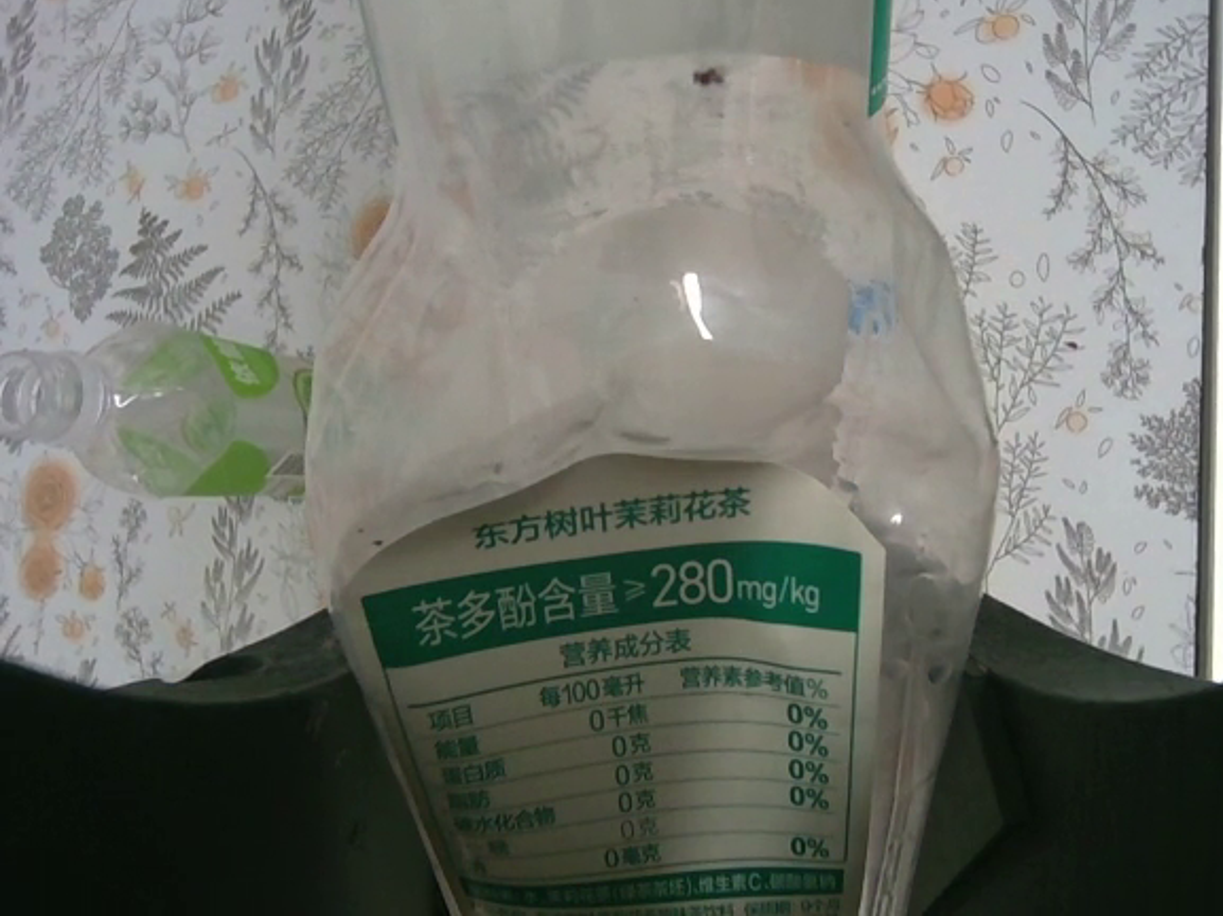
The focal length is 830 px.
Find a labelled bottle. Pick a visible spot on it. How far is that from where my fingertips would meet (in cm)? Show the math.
Where the fingertips would meet: pixel (677, 513), depth ≈ 14.9 cm
Labelled bottle: pixel (166, 412), depth ≈ 30.0 cm
Forward = object depth − fingertip depth = 30.0 − 14.9 = 15.1 cm
Right of the fingertips ≈ -18.5 cm
Down from the fingertips ≈ -1.7 cm
Straight-line distance = √(forward² + right² + down²) = √(15.1² + (-18.5)² + (-1.7)²) = 23.9 cm
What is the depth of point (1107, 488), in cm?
32.5
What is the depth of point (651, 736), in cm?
7.1
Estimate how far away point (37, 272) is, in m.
0.486
